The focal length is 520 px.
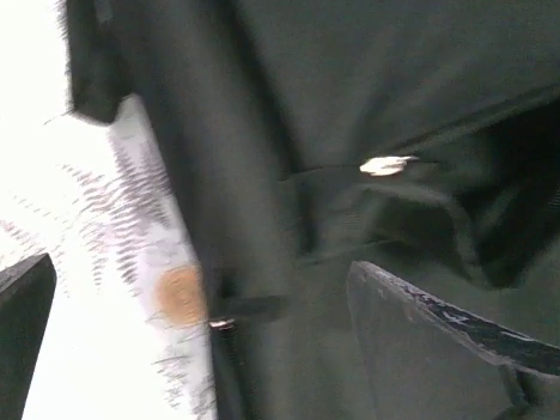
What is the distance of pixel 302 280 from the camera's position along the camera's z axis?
233 mm

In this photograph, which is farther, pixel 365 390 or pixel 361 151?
pixel 365 390

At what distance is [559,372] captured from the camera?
76mm

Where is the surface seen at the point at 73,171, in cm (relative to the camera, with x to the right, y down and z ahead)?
(-13.3, -2.5, 31.7)

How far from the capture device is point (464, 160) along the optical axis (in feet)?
0.910

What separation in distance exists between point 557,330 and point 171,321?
0.221 meters

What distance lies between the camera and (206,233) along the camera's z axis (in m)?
0.221

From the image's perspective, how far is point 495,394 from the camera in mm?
79

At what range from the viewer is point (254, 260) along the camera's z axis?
218 mm

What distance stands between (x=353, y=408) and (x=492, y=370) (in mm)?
198

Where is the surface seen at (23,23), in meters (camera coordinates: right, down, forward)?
(-0.167, -0.122, 0.312)

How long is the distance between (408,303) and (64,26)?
0.993 ft

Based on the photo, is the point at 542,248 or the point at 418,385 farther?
the point at 542,248

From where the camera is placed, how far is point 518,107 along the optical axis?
0.668 feet

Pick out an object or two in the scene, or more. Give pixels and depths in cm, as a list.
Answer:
- student bag (434,71): 21.3 cm

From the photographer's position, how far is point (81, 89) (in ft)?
1.029

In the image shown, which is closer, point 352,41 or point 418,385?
point 418,385

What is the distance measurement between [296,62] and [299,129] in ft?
0.093
